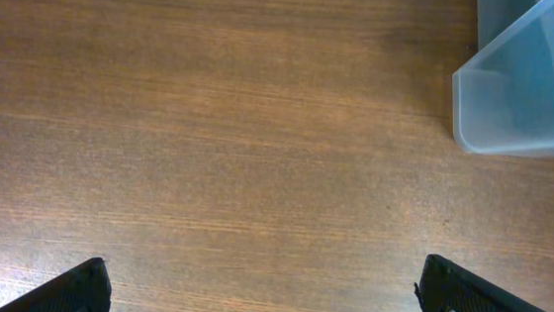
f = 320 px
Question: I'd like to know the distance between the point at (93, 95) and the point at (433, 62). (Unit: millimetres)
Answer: 287 millimetres

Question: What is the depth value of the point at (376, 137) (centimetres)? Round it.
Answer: 27 centimetres

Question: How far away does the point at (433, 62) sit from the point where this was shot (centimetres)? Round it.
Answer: 28 centimetres

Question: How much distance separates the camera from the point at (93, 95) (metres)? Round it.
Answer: 0.26 metres

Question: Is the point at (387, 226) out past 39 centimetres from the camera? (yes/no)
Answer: no

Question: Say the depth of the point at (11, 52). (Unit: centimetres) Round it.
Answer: 26 centimetres

